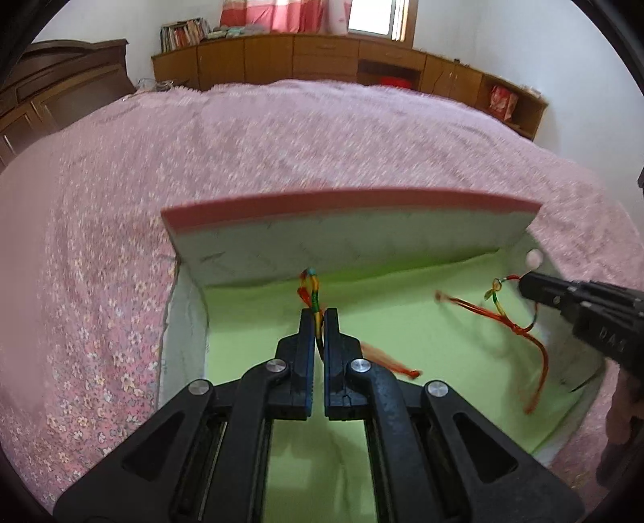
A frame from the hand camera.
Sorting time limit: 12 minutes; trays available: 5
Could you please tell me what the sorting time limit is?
12 minutes
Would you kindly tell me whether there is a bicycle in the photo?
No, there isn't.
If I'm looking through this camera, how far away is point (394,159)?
0.285m.
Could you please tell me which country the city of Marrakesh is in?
Marrakesh is in Morocco.
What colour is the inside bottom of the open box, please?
The inside bottom of the box is light green.
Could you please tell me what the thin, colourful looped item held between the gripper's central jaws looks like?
It looks like a braided cord bracelet with loose tassel ends.
